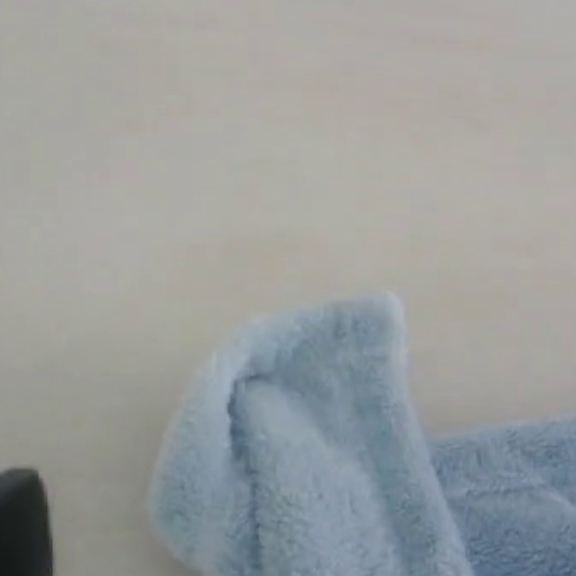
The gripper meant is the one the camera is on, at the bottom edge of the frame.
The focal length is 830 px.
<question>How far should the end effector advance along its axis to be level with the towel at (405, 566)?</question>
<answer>11 centimeters</answer>
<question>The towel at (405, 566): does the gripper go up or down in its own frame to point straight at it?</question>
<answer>down</answer>
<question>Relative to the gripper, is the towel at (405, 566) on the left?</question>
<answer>no</answer>
